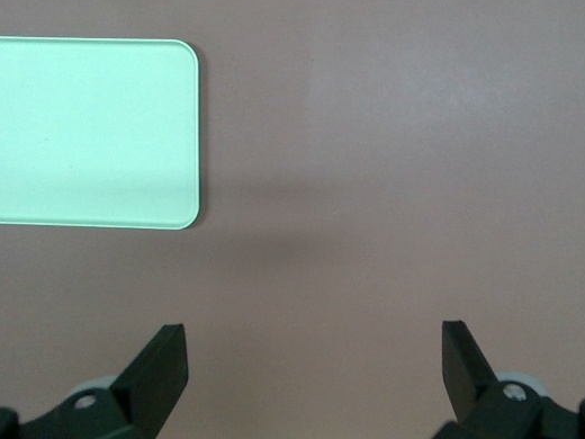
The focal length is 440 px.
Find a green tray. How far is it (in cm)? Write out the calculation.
Pixel: (89, 121)
Opposite edges: (88, 225), (91, 40)
Span in pixels = sqrt((91 - 88)^2 + (225 - 40)^2) = 185 px
Actual span ≈ 26.6 cm
Depth = focal length * actual span / span in pixels = 440 * 26.6 / 185 = 63.3 cm
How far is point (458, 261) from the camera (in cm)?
61.9
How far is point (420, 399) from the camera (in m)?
0.641
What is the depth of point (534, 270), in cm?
61.5
